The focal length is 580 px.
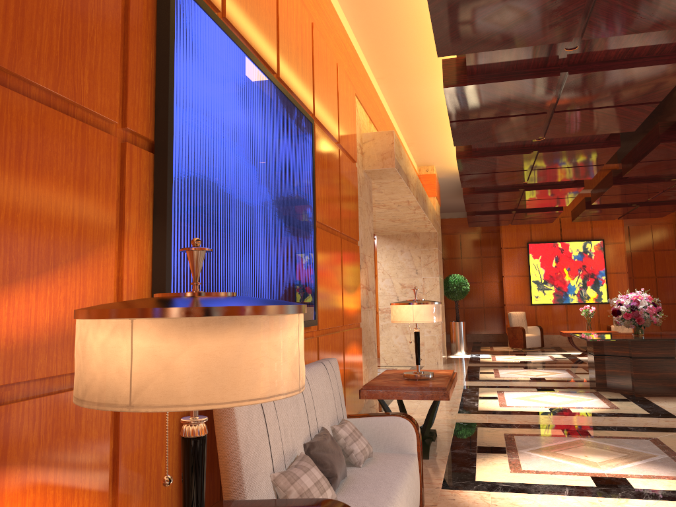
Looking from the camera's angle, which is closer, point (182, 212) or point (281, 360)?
point (281, 360)

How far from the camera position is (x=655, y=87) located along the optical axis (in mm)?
5652

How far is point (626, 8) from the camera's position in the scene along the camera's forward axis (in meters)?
4.10

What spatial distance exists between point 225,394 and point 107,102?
129 cm

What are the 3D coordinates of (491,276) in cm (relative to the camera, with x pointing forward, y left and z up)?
(1861, -488, -147)

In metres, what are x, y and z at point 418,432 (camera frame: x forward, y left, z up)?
(3.55, -0.49, -1.23)

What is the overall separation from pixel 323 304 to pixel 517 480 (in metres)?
1.86

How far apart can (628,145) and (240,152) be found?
34.0 ft

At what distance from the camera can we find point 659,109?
9108mm

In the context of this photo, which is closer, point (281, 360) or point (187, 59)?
point (281, 360)

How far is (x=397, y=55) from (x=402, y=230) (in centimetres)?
535

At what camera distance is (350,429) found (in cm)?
325

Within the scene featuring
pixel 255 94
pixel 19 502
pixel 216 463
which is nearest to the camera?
pixel 19 502

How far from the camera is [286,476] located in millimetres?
2328

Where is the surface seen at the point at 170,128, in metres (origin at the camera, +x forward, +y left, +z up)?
(2.19, 0.63, 0.38)

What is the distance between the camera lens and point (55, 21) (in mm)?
1696

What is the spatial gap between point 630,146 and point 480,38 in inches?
321

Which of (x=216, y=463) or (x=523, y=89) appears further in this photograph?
(x=523, y=89)

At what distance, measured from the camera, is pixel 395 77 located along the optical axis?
24.9 feet

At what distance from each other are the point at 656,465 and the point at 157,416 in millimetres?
4034

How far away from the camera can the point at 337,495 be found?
268 cm

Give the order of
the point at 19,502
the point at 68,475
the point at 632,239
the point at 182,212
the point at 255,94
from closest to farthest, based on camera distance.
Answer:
1. the point at 19,502
2. the point at 68,475
3. the point at 182,212
4. the point at 255,94
5. the point at 632,239

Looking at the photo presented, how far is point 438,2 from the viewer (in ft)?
13.0
